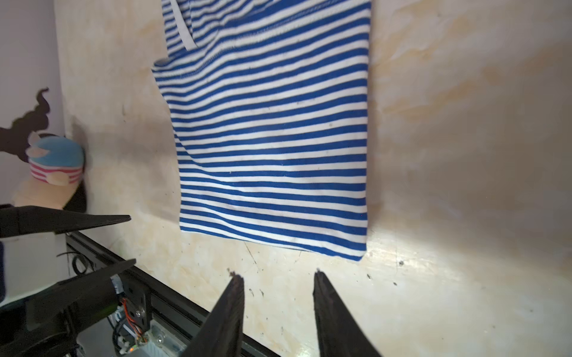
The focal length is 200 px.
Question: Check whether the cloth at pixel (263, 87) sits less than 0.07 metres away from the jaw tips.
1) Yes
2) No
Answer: 2

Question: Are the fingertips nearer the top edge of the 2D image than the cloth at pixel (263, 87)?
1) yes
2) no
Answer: 2

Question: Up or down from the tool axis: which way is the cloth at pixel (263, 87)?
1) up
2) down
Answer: 1

